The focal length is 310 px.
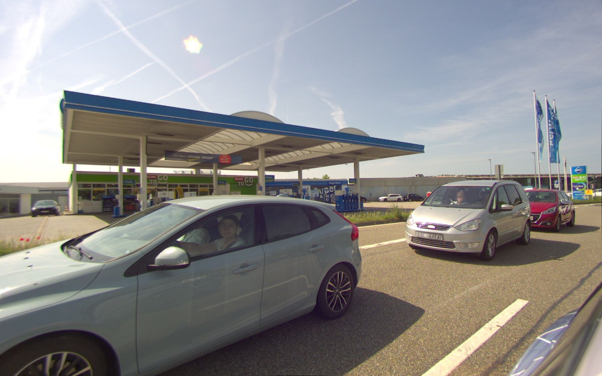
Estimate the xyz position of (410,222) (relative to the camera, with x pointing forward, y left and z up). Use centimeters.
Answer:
(744, -270, -88)

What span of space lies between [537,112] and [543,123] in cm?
138

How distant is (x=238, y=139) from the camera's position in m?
21.9

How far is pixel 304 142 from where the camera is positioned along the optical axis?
22171 millimetres

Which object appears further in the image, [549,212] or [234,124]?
[234,124]

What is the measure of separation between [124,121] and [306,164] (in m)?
23.6

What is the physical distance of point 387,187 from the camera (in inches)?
2449

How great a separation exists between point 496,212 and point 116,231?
719 cm

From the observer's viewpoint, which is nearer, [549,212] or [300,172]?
[549,212]

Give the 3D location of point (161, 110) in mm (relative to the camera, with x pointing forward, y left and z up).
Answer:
(14473, 6300, 3324)

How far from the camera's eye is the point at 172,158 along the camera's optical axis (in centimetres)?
1977

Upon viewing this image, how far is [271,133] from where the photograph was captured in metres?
18.2

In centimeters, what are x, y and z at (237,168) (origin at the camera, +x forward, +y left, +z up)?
(3812, 727, 191)

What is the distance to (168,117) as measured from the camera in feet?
48.1

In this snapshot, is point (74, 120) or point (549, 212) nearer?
point (549, 212)

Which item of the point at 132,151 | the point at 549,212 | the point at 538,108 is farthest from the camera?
the point at 538,108

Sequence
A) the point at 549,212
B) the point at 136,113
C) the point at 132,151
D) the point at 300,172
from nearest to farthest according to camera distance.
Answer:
the point at 549,212, the point at 136,113, the point at 132,151, the point at 300,172

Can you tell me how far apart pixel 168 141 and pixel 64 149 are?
8.45 m

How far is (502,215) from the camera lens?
698 cm

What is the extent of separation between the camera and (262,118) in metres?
18.1

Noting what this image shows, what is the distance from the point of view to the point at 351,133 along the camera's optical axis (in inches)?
876

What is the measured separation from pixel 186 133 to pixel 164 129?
1311 millimetres

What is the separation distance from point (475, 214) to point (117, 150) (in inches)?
945
